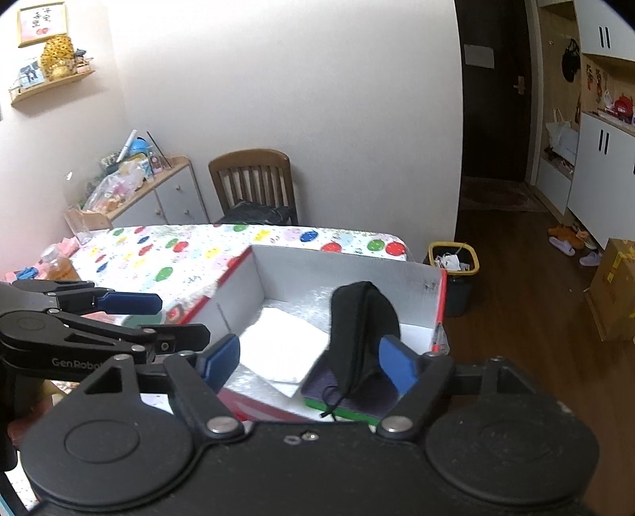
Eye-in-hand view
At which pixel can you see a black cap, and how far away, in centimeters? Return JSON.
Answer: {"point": [363, 318], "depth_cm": 29.0}
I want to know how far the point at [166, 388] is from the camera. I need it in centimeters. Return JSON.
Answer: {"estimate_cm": 7.9}
